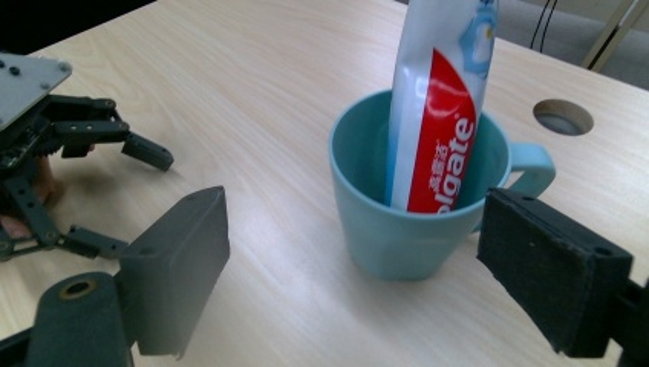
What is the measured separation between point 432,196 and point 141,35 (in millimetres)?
462

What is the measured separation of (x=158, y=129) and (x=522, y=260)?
341 mm

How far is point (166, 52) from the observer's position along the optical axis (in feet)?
1.383

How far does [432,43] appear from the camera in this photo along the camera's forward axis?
0.156m

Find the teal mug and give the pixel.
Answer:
(406, 243)

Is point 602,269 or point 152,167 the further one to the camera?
point 152,167

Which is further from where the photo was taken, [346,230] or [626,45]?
[626,45]

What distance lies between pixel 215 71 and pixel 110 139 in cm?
16.3

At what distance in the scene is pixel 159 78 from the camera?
1.275 ft

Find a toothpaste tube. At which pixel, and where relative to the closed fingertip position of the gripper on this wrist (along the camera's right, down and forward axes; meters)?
[440,115], offset (0.049, -0.040, 0.053)

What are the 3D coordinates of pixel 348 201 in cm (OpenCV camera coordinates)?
(1.2, 0.9, 16.0)

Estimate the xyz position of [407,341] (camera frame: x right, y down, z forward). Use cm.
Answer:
(5.1, 9.7, 20.2)

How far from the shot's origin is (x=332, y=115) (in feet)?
1.079

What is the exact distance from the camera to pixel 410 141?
0.177 m

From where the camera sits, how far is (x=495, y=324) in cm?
20.5

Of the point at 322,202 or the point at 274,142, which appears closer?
the point at 322,202

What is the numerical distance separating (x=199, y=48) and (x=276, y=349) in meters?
0.374

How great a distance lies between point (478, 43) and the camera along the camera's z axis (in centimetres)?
14.9

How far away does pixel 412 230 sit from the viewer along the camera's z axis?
14.6 cm
